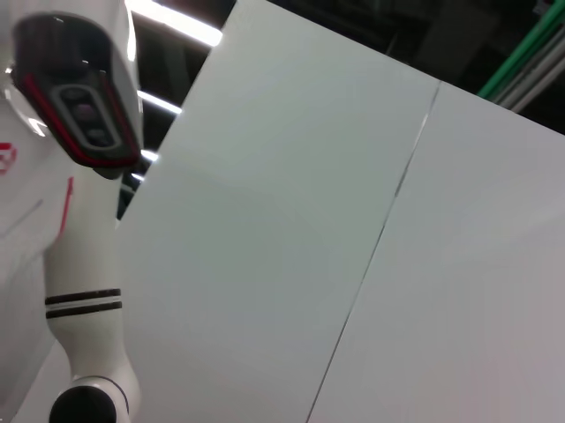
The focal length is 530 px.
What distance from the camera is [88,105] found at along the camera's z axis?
0.975ft

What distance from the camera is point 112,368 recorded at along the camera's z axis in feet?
1.67

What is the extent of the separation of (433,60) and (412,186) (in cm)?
239.4

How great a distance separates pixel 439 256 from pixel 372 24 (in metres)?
2.42

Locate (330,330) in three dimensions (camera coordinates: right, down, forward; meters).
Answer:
(0.066, 0.184, 0.839)

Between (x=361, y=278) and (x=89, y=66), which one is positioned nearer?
(x=89, y=66)

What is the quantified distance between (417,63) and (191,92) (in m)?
2.53

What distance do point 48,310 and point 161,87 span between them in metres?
4.29

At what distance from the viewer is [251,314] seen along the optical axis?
83.1 cm

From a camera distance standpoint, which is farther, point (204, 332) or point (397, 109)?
point (397, 109)

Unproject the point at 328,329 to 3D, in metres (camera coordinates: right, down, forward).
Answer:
(0.063, 0.181, 0.839)

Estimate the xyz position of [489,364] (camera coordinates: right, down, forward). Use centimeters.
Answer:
(31.8, 23.9, 85.3)

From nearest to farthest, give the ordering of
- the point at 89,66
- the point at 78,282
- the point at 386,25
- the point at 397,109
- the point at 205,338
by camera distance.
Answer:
the point at 89,66 → the point at 78,282 → the point at 205,338 → the point at 397,109 → the point at 386,25

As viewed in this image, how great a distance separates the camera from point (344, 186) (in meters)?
0.90

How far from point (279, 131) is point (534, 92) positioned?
217.5 cm

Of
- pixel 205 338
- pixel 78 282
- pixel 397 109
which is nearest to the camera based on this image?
pixel 78 282

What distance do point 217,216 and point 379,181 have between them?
0.913 ft

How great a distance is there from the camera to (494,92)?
292.3 cm

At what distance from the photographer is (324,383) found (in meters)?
0.82

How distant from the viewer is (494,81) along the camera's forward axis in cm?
284.8

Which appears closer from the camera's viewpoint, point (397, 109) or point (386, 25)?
point (397, 109)

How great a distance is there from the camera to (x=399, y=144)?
0.93 meters

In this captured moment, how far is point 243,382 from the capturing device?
2.645ft
